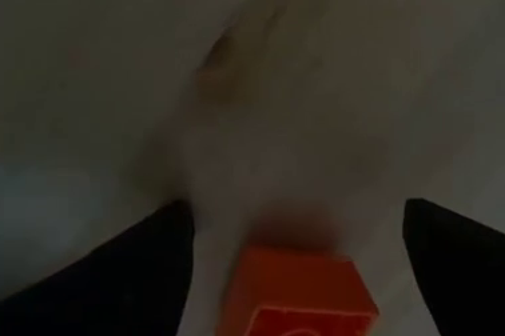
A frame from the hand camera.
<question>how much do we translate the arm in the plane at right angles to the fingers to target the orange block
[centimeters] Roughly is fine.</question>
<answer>left by 0, then down by 2</answer>
